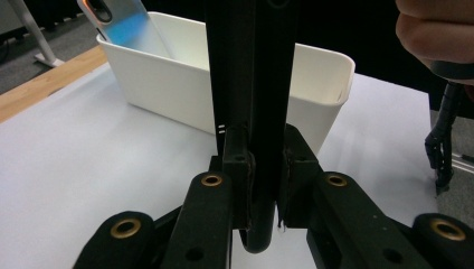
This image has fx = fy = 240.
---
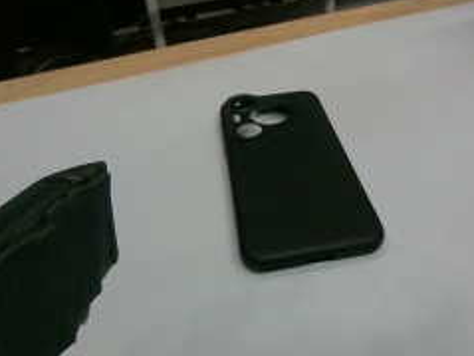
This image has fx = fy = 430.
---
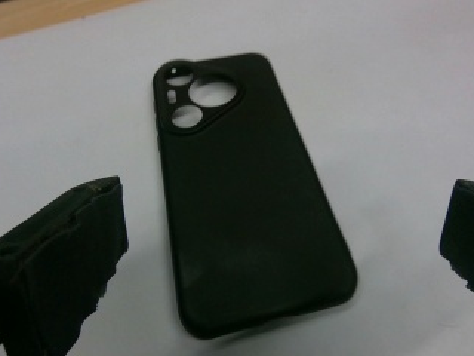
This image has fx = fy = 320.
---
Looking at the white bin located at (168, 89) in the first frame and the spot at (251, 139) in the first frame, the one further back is the white bin located at (168, 89) in the first frame.
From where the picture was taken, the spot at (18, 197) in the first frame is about 24 cm away.
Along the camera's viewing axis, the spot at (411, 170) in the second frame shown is 27 cm out.
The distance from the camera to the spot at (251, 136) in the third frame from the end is 8 cm.
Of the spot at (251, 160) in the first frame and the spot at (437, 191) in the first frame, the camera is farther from the spot at (437, 191) in the first frame.
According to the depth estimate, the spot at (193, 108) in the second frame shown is 35 cm from the camera.
